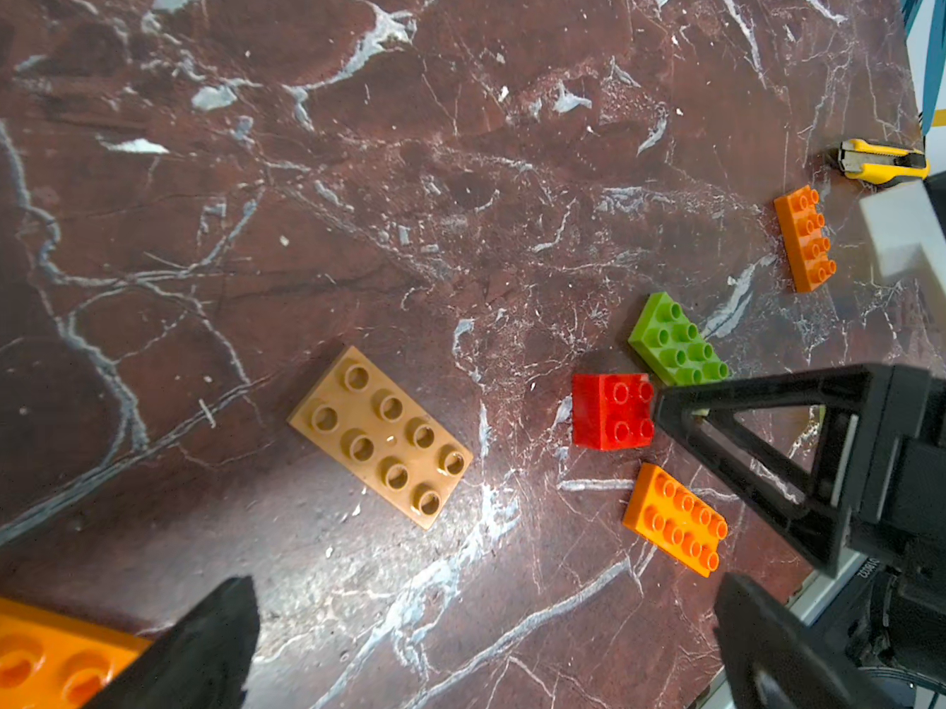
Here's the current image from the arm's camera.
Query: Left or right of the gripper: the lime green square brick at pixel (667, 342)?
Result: right
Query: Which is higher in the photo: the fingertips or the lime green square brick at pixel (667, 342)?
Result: the lime green square brick at pixel (667, 342)
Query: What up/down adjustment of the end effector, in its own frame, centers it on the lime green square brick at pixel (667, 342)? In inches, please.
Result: down: 1.2 in
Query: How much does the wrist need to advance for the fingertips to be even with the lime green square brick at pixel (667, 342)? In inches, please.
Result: roughly 6.1 in
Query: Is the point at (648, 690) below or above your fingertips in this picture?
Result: below
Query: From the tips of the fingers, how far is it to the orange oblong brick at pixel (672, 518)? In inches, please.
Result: roughly 7.1 in
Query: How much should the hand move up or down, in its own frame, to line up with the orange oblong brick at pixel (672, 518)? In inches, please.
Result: down: 4.1 in
